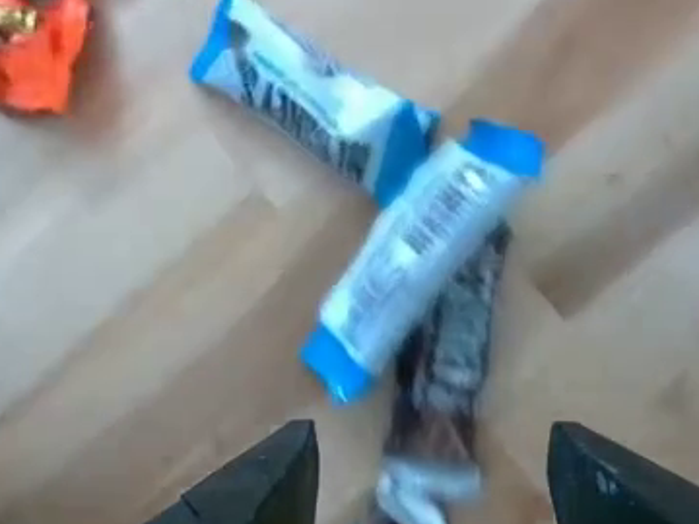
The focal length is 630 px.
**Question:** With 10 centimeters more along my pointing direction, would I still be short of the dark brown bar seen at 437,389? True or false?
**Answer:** False

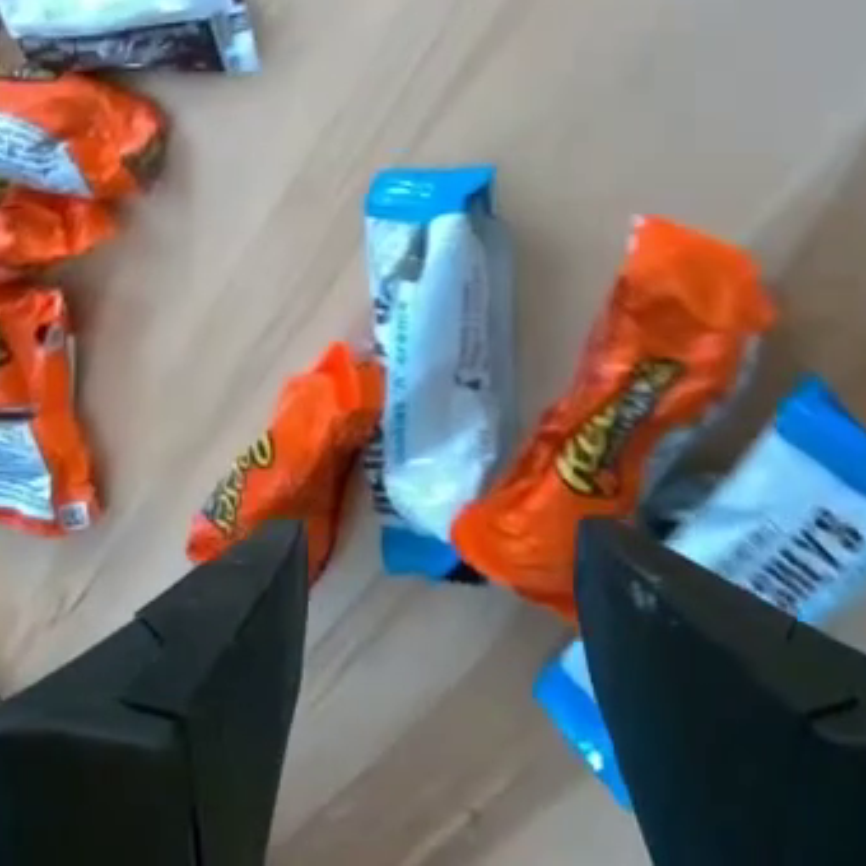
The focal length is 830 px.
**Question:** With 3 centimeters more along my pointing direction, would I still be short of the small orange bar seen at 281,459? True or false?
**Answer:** True

